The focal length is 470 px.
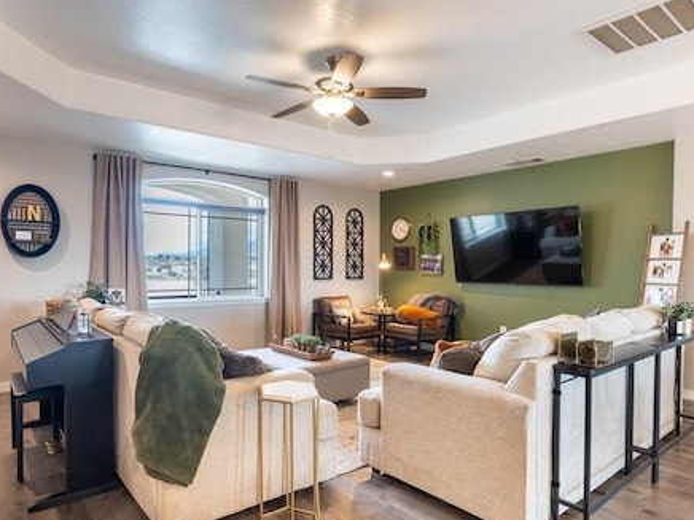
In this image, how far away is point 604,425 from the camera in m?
2.89

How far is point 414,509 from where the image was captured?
2561mm

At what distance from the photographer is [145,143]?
4.66 m

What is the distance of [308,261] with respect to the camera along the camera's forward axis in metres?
7.00

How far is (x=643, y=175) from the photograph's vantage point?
17.7ft

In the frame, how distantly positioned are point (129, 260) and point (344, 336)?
300 centimetres

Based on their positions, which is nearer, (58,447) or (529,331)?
(529,331)

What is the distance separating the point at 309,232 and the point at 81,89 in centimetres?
390

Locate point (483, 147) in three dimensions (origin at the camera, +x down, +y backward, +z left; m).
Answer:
(-1.20, -5.28, -1.42)

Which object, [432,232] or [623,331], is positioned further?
[432,232]

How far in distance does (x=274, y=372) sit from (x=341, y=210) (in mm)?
5163

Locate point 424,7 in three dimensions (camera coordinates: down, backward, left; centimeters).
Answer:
(-151, -293, -44)

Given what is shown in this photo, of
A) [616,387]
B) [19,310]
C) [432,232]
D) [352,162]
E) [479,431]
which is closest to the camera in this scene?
[479,431]

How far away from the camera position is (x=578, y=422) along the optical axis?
8.57ft

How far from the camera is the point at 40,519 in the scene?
221 cm

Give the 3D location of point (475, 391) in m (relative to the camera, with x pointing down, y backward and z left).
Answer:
(0.66, -2.41, -0.62)

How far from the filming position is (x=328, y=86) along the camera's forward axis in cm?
351

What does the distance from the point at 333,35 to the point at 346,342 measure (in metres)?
4.29

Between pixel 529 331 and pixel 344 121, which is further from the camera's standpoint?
pixel 344 121

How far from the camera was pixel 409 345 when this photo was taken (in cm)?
719

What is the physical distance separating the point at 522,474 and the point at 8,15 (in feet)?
12.6

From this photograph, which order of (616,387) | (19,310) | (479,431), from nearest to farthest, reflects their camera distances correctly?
1. (479,431)
2. (616,387)
3. (19,310)

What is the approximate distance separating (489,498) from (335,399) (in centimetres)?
189
